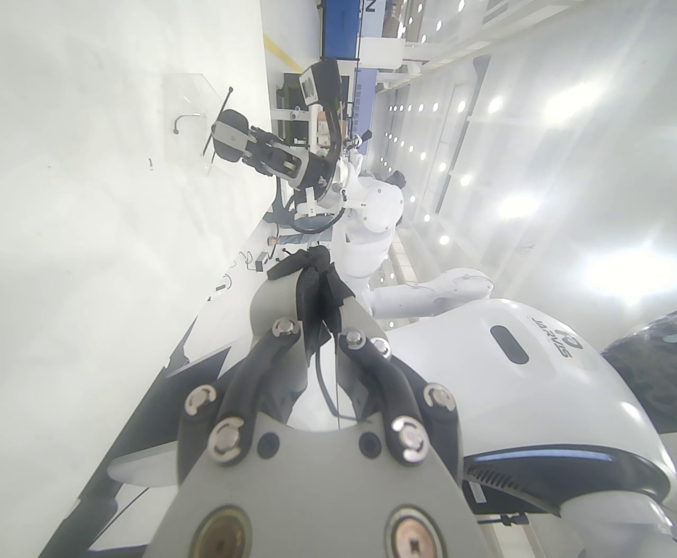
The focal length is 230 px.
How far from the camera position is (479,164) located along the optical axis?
4.568 m

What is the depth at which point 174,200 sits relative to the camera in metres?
0.296

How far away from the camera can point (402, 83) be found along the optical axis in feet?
18.557

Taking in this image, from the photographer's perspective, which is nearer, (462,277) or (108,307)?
(108,307)

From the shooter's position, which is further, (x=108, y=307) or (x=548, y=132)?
(x=548, y=132)

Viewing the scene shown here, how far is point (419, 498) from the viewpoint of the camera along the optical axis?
50 mm

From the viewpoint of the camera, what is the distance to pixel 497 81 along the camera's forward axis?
13.717 feet

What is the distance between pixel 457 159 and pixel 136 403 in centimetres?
627.7

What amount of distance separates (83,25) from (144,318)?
10.04 inches

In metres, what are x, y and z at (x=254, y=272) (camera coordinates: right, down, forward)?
(-0.771, -0.051, 2.557)

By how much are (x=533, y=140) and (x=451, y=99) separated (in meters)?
2.302

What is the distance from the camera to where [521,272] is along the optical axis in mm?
3938

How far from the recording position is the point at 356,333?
0.090 metres

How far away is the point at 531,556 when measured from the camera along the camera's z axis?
214.5 centimetres

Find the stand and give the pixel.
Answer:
[185, 99]

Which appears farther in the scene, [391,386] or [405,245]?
[405,245]

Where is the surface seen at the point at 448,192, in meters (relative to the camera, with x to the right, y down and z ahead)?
(2.757, -1.901, 5.304)

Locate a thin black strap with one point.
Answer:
[328,400]

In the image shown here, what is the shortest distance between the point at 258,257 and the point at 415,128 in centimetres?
553.2
